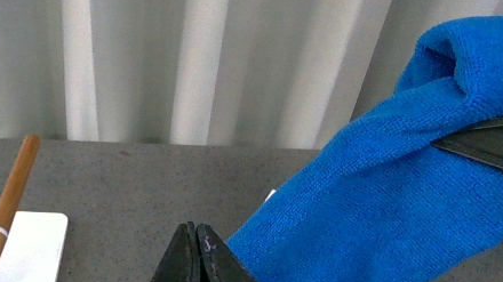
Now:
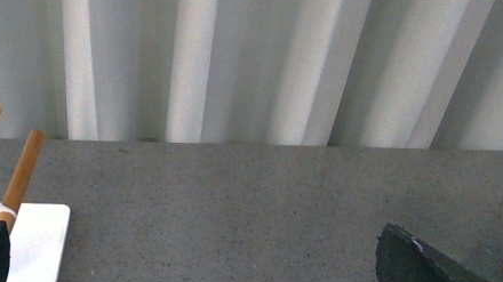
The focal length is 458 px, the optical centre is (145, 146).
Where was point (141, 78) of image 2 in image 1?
[144, 76]
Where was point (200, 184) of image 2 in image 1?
[207, 191]
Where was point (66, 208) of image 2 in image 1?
[64, 217]
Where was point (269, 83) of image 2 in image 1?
[280, 83]
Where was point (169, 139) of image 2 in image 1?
[174, 141]
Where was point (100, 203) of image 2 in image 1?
[99, 211]
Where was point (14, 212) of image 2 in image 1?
[5, 231]
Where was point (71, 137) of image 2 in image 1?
[70, 137]
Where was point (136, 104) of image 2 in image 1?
[139, 103]
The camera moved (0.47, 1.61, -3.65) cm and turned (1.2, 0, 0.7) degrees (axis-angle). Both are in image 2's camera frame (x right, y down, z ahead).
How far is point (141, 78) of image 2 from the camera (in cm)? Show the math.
In image 1: (144, 76)
Lens distortion: small
With the camera's turn undone = (144, 76) rotated by (-1.2, 0, -0.7) degrees = (143, 86)
Disparity in y = 86 - 78 = 8 px, too small to triangulate
Depth ≈ 63.9 cm
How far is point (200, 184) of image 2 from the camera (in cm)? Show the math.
In image 1: (207, 191)
Lens distortion: small
With the camera's turn undone = (207, 191) rotated by (-1.2, 0, -0.7) degrees = (208, 200)
Disparity in y = 200 - 184 = 16 px
Pixels from centre = 200 - 146 = 54 px
Depth = (focal length · move down - pixels from centre · move ahead) / disparity = (458 · 1.61 - 54 · (-3.65)) / 16 = (737.38 - (-197.1)) / 16 = 934.48 / 16 = 58.4 cm
